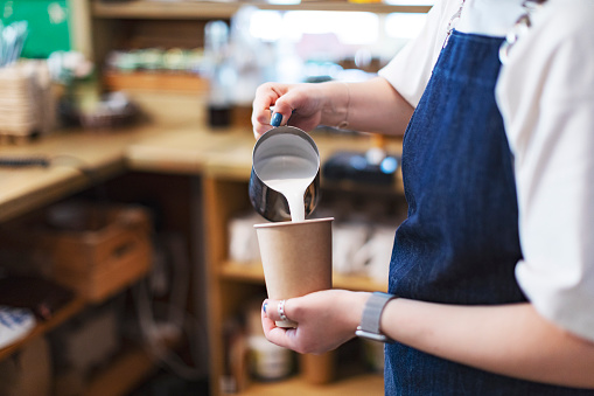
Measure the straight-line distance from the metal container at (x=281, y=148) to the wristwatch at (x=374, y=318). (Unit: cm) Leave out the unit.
27.8

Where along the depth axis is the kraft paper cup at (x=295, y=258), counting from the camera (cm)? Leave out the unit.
108.1

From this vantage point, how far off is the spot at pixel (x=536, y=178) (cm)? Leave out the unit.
89.9

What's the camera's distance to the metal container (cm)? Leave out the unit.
119.3

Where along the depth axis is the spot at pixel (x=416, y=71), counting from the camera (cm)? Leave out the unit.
120.8

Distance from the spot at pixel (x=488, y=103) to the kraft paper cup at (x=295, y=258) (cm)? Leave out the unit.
27.6

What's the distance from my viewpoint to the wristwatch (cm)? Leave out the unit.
101.4

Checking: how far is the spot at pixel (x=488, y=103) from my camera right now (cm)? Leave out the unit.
97.3

